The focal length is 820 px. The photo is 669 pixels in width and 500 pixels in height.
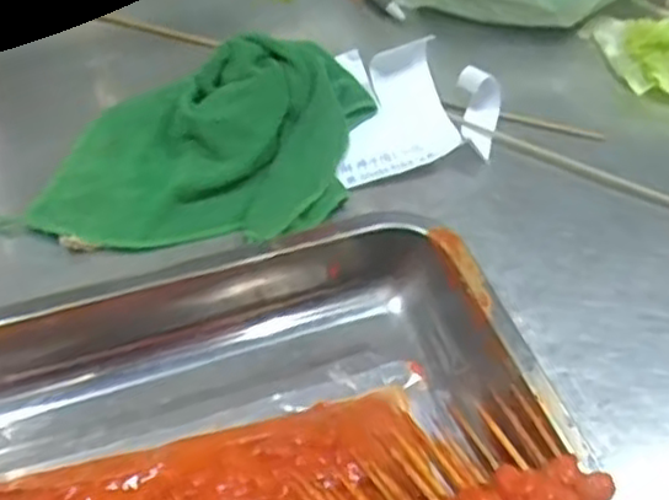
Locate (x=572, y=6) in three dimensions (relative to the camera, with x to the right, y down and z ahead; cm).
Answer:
(18.4, -18.9, 63.5)

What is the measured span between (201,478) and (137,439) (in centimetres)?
4.3

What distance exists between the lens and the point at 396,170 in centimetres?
53.5

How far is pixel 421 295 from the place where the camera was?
17.41 inches

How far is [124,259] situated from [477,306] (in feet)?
0.659

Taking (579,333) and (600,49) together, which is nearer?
(579,333)

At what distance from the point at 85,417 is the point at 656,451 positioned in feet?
0.930

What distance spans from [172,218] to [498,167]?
0.216 meters

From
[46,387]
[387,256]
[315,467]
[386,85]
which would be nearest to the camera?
[315,467]

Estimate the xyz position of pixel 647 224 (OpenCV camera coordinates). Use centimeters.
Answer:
(19.8, -1.6, 52.4)

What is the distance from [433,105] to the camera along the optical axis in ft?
1.858

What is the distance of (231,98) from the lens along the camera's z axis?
505mm

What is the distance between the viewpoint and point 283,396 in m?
0.403

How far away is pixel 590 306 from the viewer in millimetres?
475

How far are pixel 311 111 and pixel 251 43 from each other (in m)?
0.059

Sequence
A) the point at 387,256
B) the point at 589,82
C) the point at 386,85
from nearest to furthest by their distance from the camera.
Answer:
the point at 387,256 < the point at 386,85 < the point at 589,82

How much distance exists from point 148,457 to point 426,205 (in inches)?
9.32

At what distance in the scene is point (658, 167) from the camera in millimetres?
573

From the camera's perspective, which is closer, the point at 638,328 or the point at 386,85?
the point at 638,328

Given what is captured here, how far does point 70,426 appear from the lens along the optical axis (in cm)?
39.6

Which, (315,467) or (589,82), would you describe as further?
(589,82)

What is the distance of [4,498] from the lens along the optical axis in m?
0.357

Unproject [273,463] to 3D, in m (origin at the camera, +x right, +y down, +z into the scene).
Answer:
(-0.027, 0.094, 0.363)
